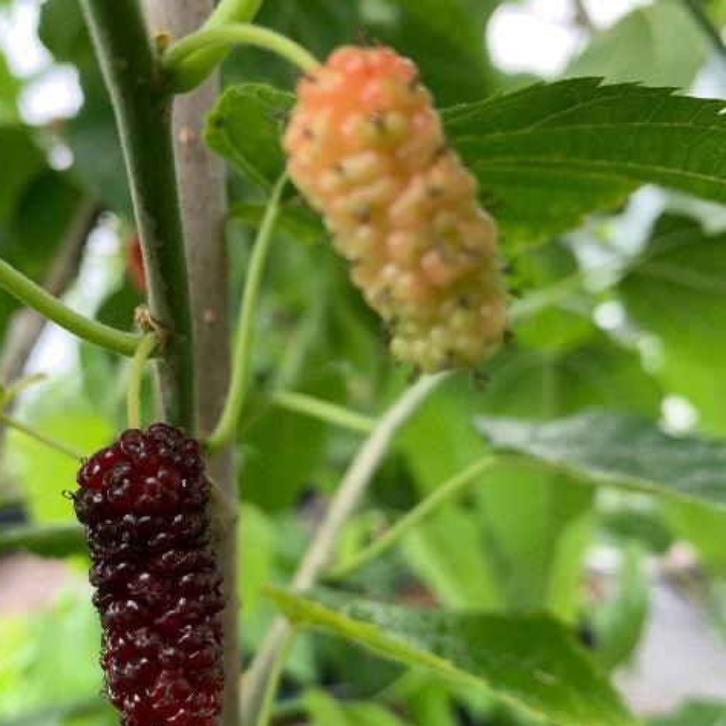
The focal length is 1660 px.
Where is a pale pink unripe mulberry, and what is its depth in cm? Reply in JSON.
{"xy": [400, 206], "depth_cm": 15.0}
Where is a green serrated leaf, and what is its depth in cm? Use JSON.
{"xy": [478, 656], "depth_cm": 20.4}
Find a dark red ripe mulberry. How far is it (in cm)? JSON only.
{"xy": [155, 584], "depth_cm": 16.9}
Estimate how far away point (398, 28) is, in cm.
29.4
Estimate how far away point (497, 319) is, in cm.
15.4
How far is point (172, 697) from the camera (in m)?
0.17
